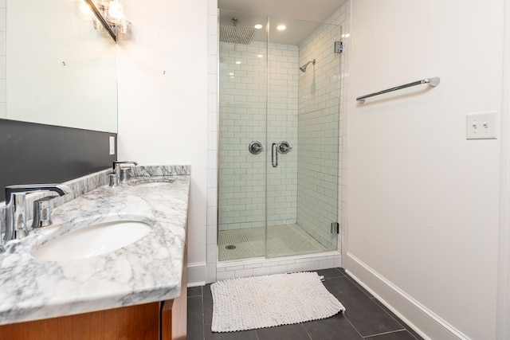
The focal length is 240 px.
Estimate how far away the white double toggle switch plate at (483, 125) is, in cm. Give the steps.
Endpoints: (466, 125), (497, 125)
Physical size ≈ 14.5 cm
Size in pixels = 497 - 466 = 31 px
Distance = focal length × physical size / size in pixels = 240 × 14.5 / 31 = 112.3 cm
